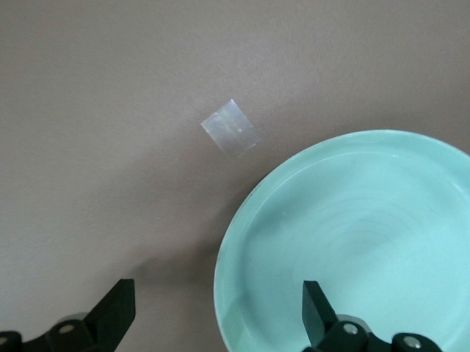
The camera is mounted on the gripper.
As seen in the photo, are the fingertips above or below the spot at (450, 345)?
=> above
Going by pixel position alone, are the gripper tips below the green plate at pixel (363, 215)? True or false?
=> true
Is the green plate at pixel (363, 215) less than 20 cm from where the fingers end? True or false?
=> true
